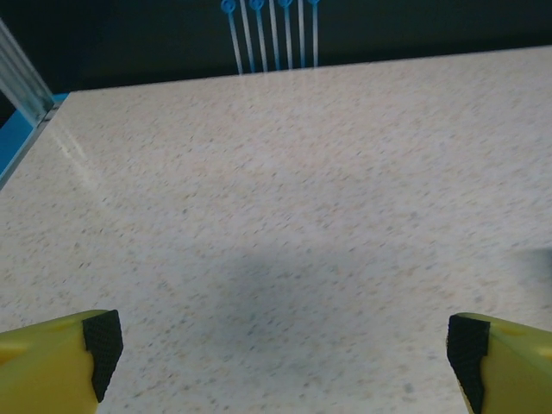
Estimate depth: the point at (528, 165).
32 centimetres
Looking at this photo, would you say the point at (442, 333) is nearer to the camera than the point at (329, 33)?
Yes
Where along the depth axis is the point at (303, 174), counting from the camera?
34 centimetres
